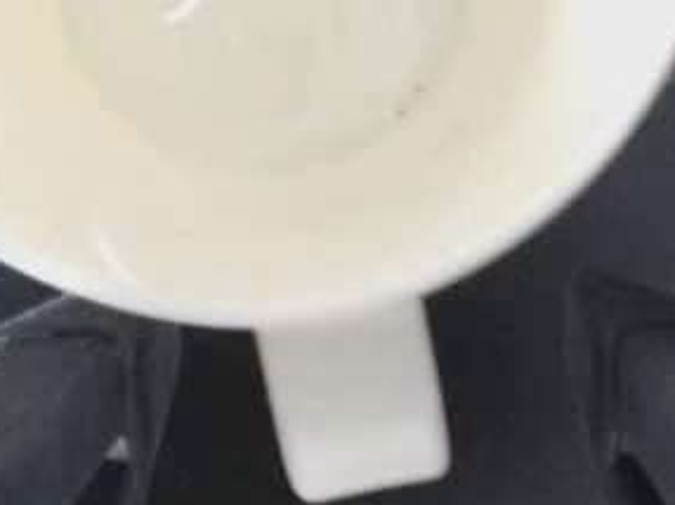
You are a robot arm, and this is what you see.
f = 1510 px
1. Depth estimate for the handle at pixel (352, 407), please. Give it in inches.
5.8 inches or so.
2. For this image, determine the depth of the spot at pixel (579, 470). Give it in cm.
21.2 centimeters from the camera.
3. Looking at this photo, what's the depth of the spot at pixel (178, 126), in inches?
7.8 inches, roughly.
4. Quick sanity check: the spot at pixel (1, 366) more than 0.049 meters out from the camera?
yes
